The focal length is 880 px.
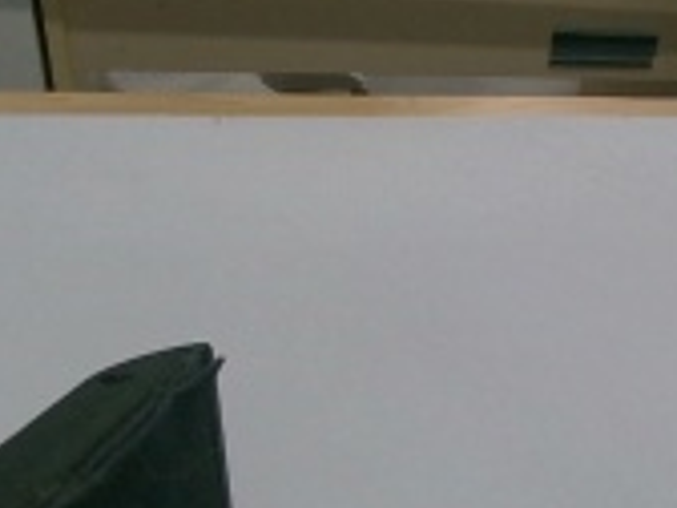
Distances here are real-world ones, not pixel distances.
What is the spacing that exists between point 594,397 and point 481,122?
226mm

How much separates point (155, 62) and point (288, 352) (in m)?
1.283

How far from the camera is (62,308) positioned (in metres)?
0.272

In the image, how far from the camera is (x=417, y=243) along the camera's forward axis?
316 mm

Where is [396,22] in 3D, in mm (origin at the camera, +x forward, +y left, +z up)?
(1492, -102, 381)

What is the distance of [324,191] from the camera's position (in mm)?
353

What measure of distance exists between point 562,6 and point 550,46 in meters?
0.072

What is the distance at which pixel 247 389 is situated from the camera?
0.238 m

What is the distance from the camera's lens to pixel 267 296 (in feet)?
0.922

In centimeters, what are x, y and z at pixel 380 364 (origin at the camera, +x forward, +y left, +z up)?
(24.9, -1.2, -3.1)

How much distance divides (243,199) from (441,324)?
109mm

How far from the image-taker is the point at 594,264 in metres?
0.307

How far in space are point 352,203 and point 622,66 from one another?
1388 mm

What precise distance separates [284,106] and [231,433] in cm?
30.6

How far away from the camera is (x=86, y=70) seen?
1461 mm

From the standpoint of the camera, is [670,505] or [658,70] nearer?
[670,505]

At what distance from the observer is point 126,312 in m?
0.271

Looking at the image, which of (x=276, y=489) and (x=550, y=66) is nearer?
(x=276, y=489)

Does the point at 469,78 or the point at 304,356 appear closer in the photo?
the point at 304,356

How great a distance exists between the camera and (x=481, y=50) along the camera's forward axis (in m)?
1.536

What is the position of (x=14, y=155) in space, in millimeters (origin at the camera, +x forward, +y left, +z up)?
(373, 121, 37)

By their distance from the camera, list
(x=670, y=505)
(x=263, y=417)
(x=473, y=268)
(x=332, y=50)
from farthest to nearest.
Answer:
(x=332, y=50)
(x=473, y=268)
(x=263, y=417)
(x=670, y=505)

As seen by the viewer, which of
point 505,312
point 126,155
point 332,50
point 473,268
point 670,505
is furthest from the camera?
point 332,50
